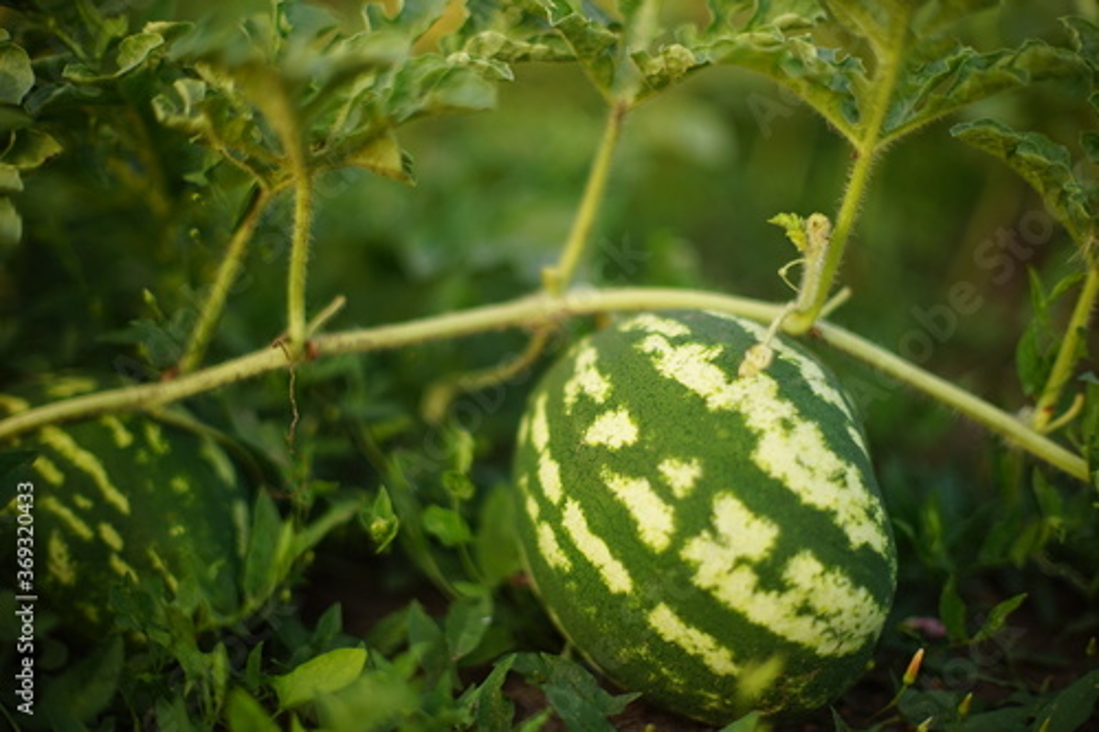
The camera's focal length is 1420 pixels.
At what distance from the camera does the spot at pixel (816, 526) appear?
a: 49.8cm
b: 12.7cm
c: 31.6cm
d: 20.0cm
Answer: a
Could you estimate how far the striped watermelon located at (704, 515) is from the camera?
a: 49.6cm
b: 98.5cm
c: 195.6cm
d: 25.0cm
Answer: a
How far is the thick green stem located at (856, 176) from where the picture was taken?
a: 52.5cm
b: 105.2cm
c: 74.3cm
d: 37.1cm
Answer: a
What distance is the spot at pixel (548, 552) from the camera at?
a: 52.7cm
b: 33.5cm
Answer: a
